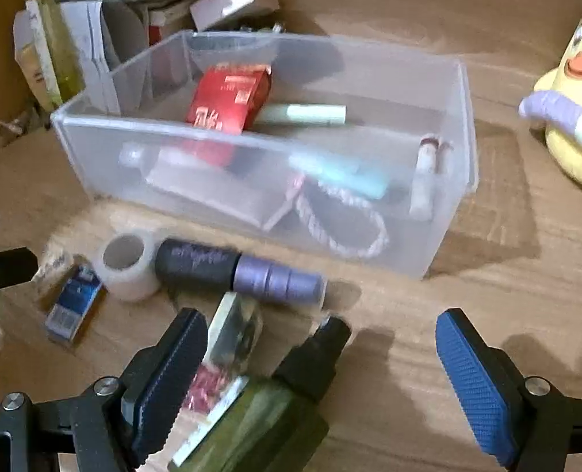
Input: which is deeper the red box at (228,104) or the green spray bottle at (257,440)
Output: the red box
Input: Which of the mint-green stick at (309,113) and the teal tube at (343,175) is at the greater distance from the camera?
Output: the mint-green stick
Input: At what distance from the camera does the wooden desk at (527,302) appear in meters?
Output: 0.172 metres
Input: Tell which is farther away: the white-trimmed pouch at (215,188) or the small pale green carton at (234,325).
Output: the white-trimmed pouch
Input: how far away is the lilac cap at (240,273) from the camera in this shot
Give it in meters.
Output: 0.173 metres
